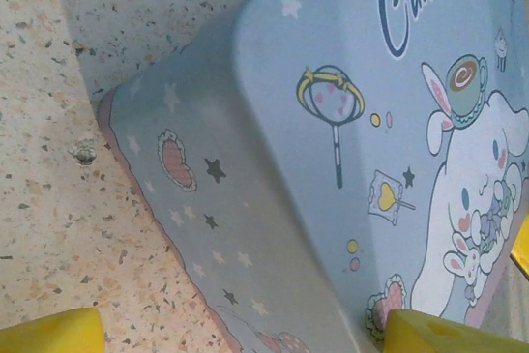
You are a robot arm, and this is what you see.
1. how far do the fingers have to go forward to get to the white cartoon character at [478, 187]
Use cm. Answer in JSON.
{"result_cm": 5.3}
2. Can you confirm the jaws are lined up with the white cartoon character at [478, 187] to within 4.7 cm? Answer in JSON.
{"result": false}
